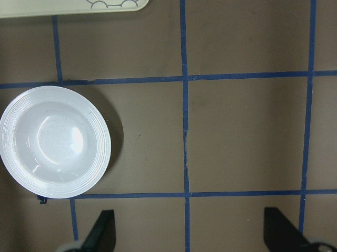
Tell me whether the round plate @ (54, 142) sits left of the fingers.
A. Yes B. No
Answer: A. Yes
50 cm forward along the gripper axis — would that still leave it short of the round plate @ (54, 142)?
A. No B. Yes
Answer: A. No
